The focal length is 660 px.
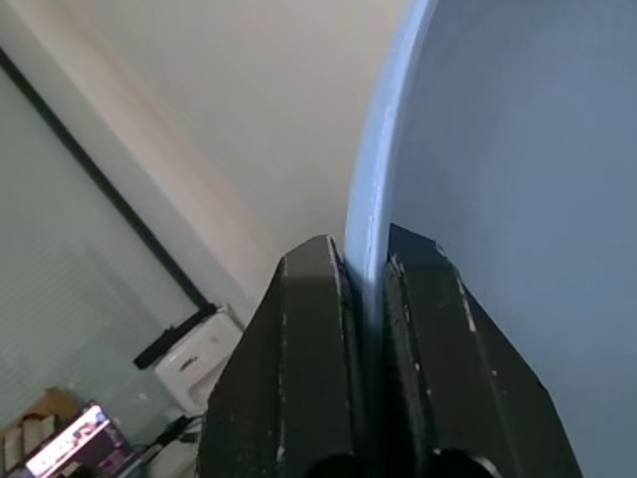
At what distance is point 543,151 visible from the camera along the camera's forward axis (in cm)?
14.0

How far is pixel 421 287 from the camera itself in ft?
0.251

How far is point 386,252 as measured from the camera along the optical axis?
0.082 metres

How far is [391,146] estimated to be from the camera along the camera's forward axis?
0.275 feet

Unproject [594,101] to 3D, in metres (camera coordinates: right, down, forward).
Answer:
(0.062, -0.031, 0.149)

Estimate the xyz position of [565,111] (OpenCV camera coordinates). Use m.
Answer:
(0.053, -0.028, 0.144)

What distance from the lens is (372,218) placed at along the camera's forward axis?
8.2cm

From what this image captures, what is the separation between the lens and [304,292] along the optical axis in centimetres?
7.6

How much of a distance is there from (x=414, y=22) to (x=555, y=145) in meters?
0.066

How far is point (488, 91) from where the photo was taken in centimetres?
12.9

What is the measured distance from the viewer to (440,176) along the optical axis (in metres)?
0.120

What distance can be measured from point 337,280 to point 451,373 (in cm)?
1.7

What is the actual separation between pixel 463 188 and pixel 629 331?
0.196ft

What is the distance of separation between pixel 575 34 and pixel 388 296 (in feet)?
0.318

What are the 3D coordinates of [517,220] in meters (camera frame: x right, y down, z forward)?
(0.040, -0.004, 0.135)

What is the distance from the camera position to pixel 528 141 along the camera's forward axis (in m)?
0.138
